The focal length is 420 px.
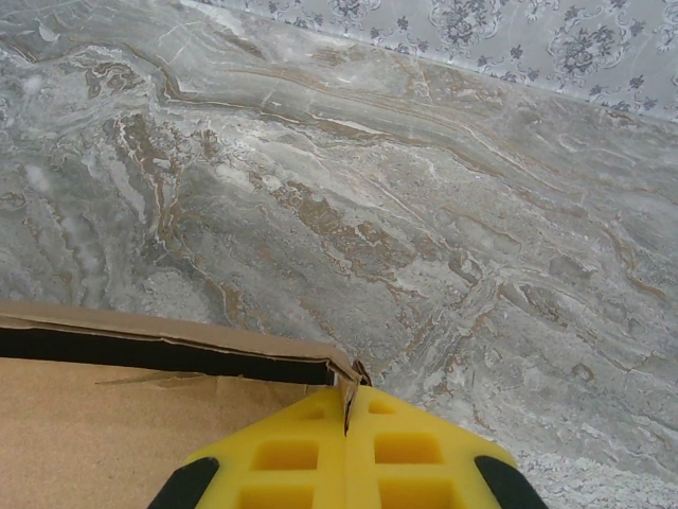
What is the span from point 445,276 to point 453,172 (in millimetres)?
99

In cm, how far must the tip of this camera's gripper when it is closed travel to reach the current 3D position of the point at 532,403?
22.3

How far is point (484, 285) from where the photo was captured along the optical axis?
305 mm

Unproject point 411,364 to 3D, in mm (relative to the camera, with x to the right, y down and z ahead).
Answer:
(48, 73, 276)

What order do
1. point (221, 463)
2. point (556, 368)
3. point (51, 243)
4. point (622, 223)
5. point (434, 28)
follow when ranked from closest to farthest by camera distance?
point (221, 463) → point (556, 368) → point (51, 243) → point (622, 223) → point (434, 28)

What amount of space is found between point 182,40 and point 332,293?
30.7cm

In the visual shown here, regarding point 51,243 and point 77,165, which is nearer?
point 51,243

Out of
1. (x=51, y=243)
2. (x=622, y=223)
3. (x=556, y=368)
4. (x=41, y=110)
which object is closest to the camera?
(x=556, y=368)

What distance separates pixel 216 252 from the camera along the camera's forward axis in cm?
30.7

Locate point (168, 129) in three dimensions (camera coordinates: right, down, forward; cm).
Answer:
(-14.9, -10.9, 35.8)

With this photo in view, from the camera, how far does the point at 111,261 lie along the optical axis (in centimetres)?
30.0

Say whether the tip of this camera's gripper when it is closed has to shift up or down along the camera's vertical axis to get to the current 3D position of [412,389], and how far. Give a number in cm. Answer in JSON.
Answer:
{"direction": "down", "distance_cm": 5.2}

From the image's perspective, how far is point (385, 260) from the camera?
1.019ft

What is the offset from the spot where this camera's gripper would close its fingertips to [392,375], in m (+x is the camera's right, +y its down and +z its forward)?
(0.033, 0.044, 0.179)

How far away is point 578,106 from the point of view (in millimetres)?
396

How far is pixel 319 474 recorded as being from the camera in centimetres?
6.0

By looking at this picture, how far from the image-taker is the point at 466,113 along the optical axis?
38.3 centimetres

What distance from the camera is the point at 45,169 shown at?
33.4cm

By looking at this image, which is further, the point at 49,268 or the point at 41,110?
the point at 41,110

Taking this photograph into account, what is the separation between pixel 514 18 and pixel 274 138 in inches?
9.72

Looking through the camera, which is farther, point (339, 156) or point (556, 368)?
point (339, 156)

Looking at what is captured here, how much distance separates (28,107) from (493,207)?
16.22 inches

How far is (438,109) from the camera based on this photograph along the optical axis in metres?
0.384

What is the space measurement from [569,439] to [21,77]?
1.751ft

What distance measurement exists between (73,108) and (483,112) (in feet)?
1.220

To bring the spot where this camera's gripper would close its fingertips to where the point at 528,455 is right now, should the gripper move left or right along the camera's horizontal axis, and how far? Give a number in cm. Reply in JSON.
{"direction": "right", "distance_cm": 11.5}

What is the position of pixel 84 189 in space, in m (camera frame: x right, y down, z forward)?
(-0.204, -0.052, 0.327)
